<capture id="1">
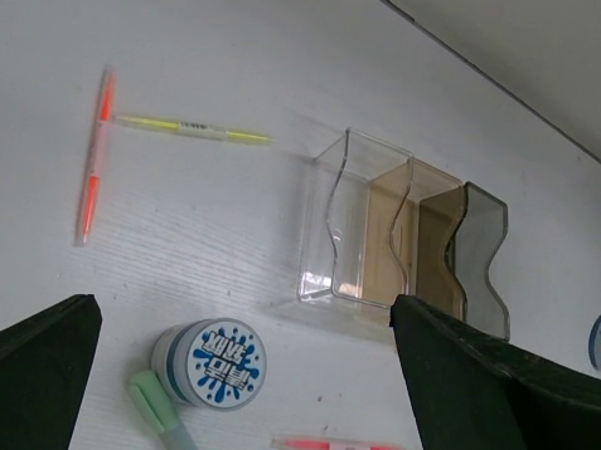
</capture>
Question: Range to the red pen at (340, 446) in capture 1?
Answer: The depth of the red pen at (340, 446) in capture 1 is 17.6 inches.

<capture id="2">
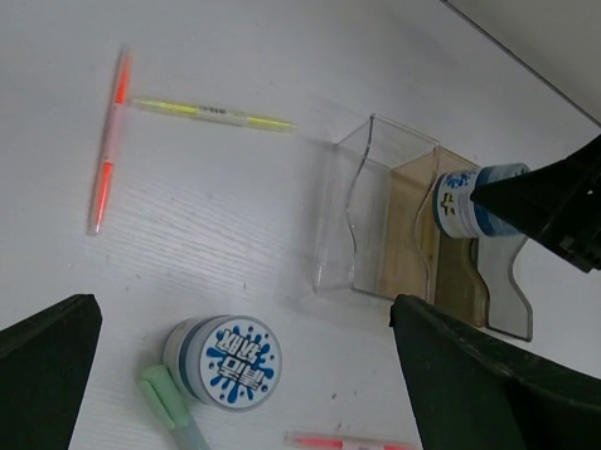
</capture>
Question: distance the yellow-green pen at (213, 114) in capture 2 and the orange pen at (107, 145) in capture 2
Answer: The straight-line distance between the yellow-green pen at (213, 114) in capture 2 and the orange pen at (107, 145) in capture 2 is 3.8 inches.

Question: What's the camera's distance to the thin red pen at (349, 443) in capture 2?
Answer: Seen from the camera, the thin red pen at (349, 443) in capture 2 lies at a depth of 17.3 inches.

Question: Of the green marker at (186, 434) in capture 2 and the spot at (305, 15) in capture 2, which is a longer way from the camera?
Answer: From the camera's viewpoint, the farther of the green marker at (186, 434) in capture 2 and the spot at (305, 15) in capture 2 is the spot at (305, 15) in capture 2.

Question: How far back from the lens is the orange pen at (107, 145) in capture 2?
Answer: The distance from the camera to the orange pen at (107, 145) in capture 2 is 14.4 inches.

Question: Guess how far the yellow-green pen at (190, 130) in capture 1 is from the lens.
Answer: The range from the camera to the yellow-green pen at (190, 130) in capture 1 is 17.2 inches.

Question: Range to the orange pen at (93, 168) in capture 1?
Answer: The orange pen at (93, 168) in capture 1 is at a depth of 14.8 inches.

